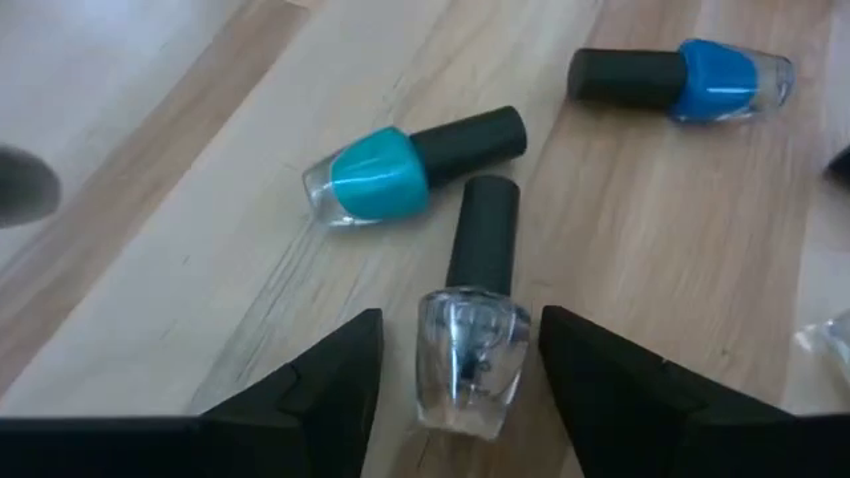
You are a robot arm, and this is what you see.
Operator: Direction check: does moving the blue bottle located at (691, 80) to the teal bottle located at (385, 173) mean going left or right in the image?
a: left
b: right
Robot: a
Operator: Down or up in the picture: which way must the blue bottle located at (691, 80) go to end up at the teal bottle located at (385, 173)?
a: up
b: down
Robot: b
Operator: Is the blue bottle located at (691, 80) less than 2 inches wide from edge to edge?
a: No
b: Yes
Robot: b
